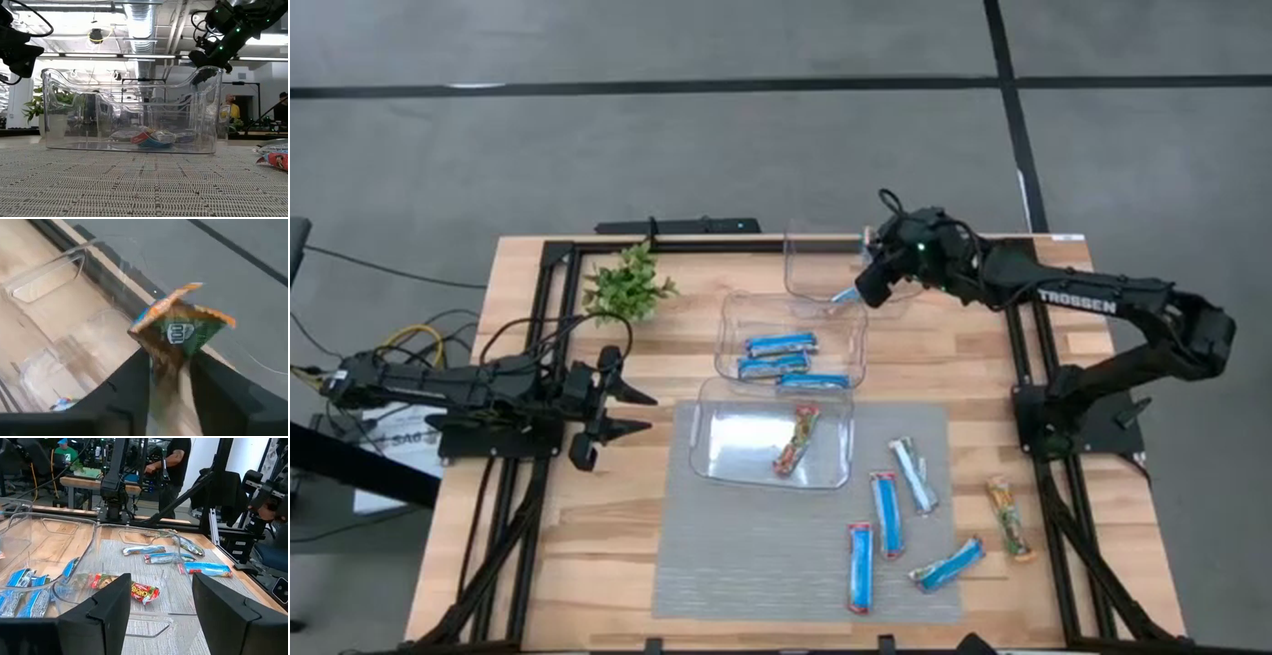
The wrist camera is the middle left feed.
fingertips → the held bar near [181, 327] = 0.019 m
